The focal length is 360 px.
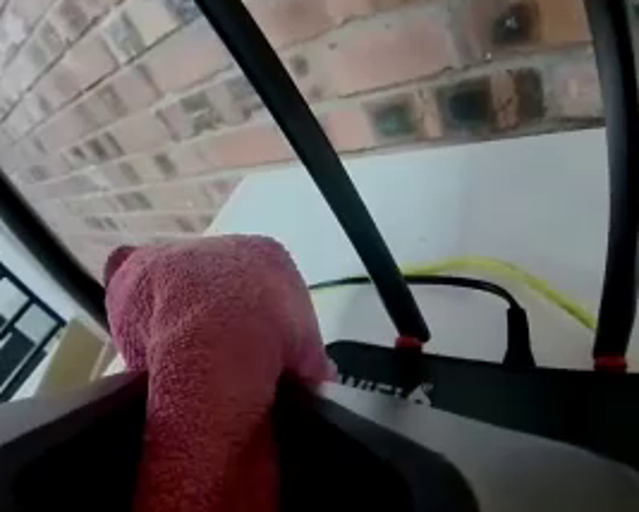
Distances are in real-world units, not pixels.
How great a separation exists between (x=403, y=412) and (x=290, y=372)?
34 millimetres

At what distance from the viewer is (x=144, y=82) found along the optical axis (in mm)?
371

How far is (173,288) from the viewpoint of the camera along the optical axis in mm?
94

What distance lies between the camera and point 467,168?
287mm

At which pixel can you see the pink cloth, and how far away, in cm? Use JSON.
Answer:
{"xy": [204, 467], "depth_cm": 7.7}

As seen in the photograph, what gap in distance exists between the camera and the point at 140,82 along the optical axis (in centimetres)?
37.3

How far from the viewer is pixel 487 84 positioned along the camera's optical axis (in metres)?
0.263

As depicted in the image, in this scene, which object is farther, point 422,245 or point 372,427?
point 422,245

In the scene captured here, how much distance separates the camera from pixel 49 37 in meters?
0.350

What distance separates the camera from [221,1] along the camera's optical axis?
3.14 inches

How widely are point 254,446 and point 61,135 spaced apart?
702mm

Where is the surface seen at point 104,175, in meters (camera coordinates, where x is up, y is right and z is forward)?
(0.146, -0.406, 0.592)

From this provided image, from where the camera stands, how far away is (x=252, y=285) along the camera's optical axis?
10.2 cm

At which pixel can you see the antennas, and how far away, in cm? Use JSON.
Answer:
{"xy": [309, 144], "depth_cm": 11.0}

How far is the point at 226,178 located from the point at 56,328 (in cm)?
150.2

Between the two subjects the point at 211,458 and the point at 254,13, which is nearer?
the point at 211,458

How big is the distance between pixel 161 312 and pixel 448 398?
0.111 metres

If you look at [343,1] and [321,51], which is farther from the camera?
[321,51]

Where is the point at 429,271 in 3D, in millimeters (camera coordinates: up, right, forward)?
(-10, 69, 235)
